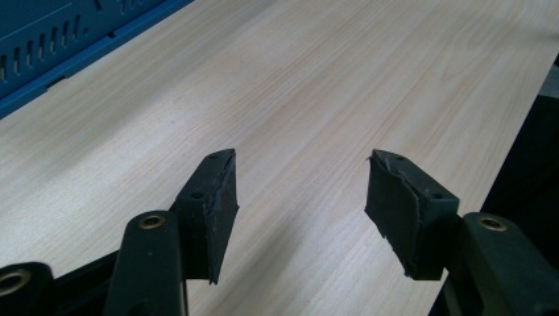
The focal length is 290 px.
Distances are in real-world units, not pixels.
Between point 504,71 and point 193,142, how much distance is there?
9.73 inches

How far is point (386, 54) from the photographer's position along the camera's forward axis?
0.693 feet

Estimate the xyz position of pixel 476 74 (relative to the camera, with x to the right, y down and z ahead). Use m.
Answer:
(0.155, -0.065, 0.221)

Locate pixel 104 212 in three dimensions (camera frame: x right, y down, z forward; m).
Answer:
(-0.083, 0.026, 0.136)

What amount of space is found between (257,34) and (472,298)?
186mm

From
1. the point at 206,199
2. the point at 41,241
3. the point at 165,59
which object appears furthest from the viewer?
the point at 165,59

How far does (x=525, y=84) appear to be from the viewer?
8.90 inches

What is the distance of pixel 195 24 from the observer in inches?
7.50

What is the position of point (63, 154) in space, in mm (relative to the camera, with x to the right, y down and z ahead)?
(-108, -2, 143)

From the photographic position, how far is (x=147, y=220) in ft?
0.230

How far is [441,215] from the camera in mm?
71

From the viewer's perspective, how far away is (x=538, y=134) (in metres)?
0.274

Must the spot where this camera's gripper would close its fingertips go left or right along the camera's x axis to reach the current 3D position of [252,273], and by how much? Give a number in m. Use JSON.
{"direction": "left", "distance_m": 0.023}

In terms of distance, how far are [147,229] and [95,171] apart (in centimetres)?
9.7

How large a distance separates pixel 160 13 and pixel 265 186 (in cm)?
13.1

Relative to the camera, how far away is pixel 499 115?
0.681ft

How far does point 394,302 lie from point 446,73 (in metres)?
0.170

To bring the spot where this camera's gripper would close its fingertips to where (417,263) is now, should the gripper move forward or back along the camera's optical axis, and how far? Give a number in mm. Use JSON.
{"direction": "back", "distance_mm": 37}

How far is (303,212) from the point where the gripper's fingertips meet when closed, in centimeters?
4.6

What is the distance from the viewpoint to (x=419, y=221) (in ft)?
0.237

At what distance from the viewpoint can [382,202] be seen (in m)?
0.091

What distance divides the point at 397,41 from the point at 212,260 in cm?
21.5

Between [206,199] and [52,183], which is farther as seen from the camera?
[52,183]

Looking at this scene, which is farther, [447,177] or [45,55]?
[447,177]

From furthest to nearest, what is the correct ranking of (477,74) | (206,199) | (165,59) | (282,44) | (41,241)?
1. (477,74)
2. (282,44)
3. (165,59)
4. (41,241)
5. (206,199)

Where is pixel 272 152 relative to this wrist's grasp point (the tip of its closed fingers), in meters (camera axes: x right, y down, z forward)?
(-0.014, -0.010, 0.051)

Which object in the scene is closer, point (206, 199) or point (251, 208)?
point (206, 199)
